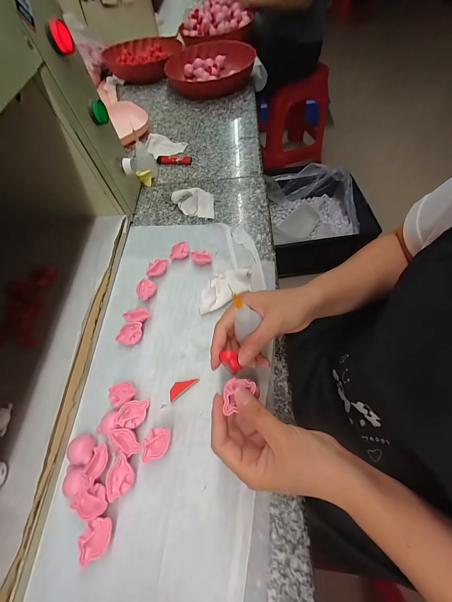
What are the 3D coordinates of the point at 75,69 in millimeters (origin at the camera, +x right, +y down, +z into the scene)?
(-189, -291, 303)

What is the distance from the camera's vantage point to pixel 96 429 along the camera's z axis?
0.902 ft

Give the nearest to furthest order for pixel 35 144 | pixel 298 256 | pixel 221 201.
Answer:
pixel 35 144 < pixel 221 201 < pixel 298 256

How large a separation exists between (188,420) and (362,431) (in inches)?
7.81

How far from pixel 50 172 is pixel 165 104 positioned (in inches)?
18.95

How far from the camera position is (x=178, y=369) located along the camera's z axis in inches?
11.75

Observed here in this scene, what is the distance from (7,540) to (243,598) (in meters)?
0.221

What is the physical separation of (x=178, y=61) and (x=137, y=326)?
849 millimetres

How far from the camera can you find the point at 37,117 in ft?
0.954

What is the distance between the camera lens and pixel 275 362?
11.67 inches

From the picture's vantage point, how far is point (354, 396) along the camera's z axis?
10.52 inches

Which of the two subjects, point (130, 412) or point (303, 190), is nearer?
point (130, 412)

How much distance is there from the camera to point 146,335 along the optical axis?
323 millimetres

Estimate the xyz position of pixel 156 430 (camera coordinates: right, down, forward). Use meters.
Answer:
(-0.075, 0.141, 0.261)

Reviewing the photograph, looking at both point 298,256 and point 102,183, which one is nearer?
point 102,183

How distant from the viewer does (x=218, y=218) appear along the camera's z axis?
0.426m

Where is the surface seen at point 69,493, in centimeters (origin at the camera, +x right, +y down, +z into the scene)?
(-15.7, 19.3, 24.2)

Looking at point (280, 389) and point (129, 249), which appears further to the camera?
point (129, 249)

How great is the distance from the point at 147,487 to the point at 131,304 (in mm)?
219

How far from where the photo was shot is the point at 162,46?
76.4 centimetres

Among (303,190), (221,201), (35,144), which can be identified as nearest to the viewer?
(35,144)

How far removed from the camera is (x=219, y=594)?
0.668 feet

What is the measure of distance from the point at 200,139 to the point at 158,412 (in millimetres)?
582
